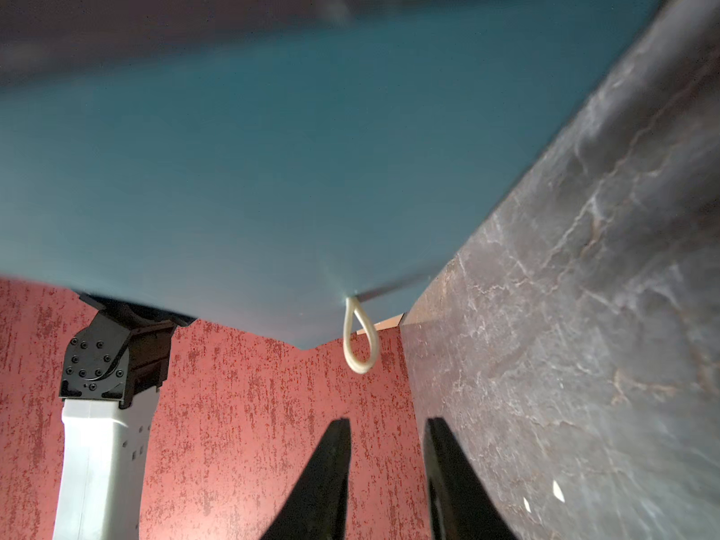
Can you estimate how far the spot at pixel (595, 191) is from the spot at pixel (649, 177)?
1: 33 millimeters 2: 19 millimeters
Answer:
2: 19 millimeters
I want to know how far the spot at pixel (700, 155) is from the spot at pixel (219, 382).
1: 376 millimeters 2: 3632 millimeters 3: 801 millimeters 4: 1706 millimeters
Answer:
3: 801 millimeters
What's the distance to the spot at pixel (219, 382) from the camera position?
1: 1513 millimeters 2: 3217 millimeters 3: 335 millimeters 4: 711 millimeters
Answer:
4: 711 millimeters
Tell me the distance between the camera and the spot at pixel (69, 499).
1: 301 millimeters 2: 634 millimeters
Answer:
1: 301 millimeters
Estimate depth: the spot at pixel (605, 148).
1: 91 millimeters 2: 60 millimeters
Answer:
1: 91 millimeters
